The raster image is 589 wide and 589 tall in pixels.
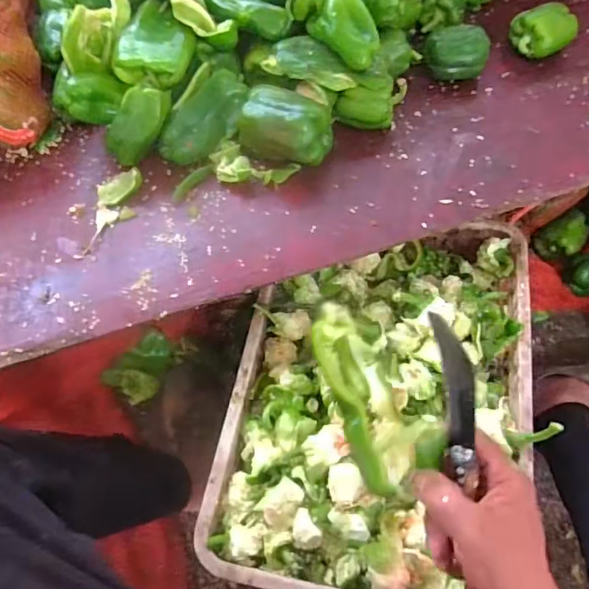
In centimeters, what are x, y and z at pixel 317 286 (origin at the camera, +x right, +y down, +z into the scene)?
(3.2, -1.1, 71.1)

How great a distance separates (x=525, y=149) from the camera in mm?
710

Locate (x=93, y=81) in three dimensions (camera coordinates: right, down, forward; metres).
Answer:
(-0.264, -0.280, 0.664)

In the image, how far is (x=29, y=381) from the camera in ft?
2.840

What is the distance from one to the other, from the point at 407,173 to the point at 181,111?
31.5 cm

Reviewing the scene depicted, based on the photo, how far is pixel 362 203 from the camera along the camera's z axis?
671 mm

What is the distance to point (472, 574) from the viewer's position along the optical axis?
357mm

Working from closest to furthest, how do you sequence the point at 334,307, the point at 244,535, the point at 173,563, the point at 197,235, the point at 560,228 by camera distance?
1. the point at 334,307
2. the point at 244,535
3. the point at 197,235
4. the point at 173,563
5. the point at 560,228

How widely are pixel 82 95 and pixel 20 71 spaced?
0.107 meters

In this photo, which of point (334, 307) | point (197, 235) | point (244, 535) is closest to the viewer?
point (334, 307)

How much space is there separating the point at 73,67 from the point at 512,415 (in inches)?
28.28

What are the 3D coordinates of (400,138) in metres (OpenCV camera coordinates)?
(0.152, -0.222, 0.723)

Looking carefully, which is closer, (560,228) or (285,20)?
(285,20)

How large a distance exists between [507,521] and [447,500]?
0.048 meters

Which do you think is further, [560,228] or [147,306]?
[560,228]

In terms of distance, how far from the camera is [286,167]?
0.694 m

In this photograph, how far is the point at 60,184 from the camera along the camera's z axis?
2.334ft

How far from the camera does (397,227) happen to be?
655mm

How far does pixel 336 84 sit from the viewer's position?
26.60 inches

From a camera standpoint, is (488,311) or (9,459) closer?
(9,459)

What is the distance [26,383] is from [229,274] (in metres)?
0.484

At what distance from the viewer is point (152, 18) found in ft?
2.254

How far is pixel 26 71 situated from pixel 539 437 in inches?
31.55
